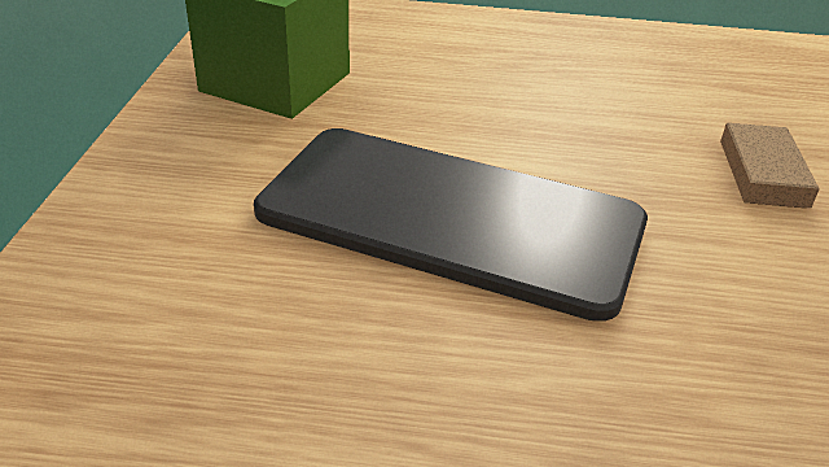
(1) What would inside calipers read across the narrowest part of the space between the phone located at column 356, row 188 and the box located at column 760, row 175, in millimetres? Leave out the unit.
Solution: 51
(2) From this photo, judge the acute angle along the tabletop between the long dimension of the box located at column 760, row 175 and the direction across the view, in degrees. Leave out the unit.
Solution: 84
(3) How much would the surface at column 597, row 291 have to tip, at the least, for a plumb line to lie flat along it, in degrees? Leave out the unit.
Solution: 90
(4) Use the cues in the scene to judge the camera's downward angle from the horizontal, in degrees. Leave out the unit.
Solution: 38
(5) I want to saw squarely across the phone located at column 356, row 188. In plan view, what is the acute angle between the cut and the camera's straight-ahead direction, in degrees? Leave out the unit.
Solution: 22
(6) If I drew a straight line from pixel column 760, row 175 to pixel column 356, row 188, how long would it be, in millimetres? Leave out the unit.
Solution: 173
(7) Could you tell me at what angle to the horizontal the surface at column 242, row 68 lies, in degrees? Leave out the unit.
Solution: 90
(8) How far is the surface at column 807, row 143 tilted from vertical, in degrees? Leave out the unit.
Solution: 90
